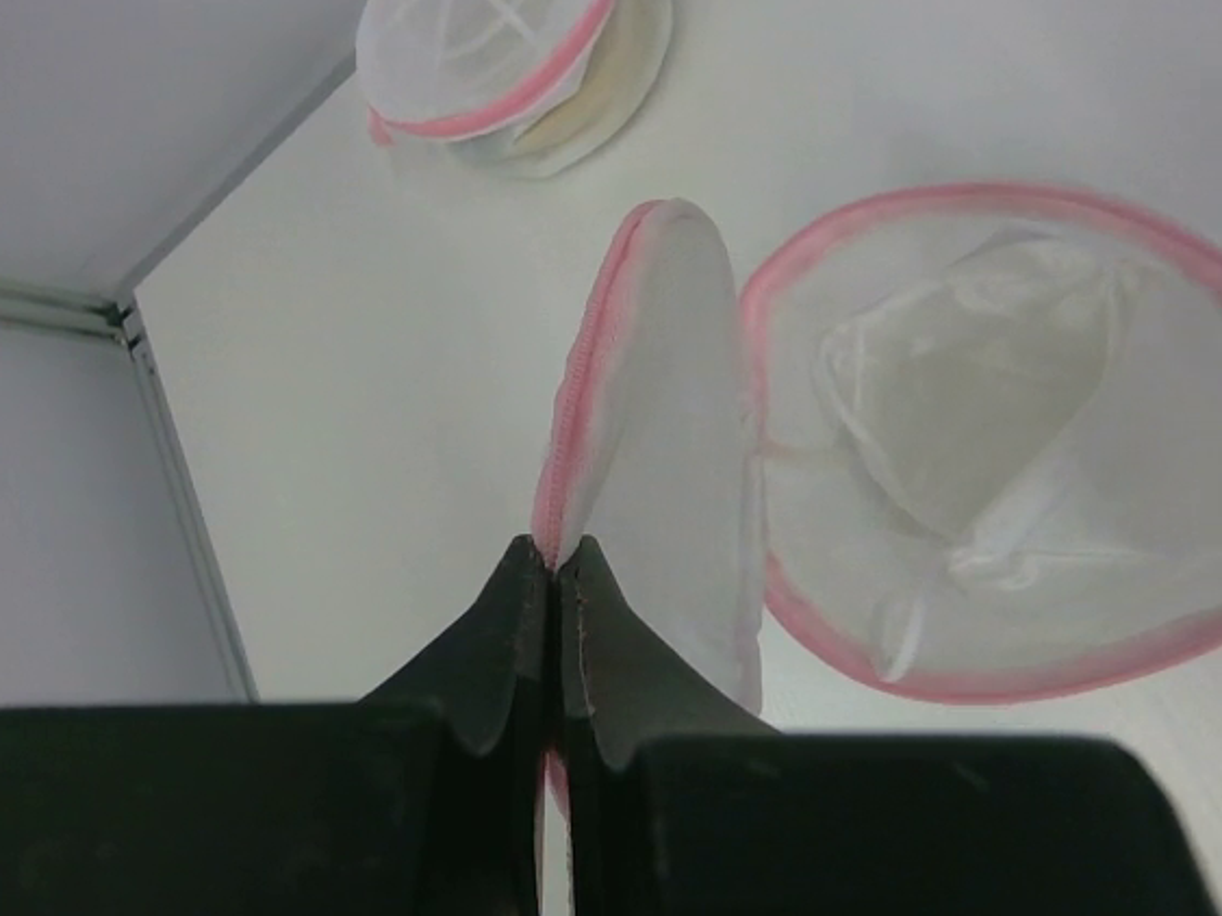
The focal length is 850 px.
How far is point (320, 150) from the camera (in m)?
0.602
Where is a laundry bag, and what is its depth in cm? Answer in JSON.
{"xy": [508, 40], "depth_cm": 39.8}
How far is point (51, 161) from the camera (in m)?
0.587
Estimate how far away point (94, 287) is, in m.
0.723
